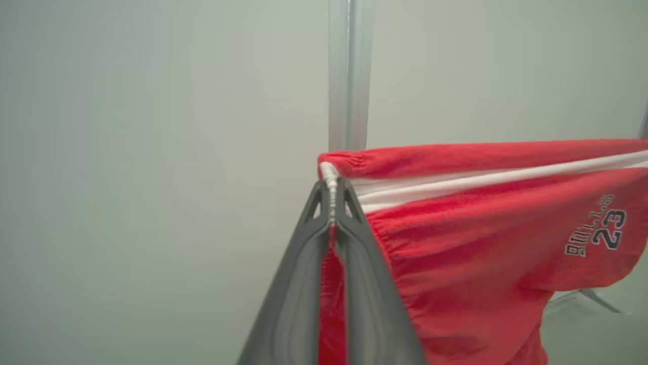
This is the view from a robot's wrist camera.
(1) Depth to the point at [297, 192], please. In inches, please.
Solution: 14.7 inches
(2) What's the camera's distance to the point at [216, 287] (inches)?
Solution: 14.0 inches
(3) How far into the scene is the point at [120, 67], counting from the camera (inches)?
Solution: 10.1 inches
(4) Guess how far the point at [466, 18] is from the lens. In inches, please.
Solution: 16.0 inches
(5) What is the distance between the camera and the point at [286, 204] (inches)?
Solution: 14.6 inches
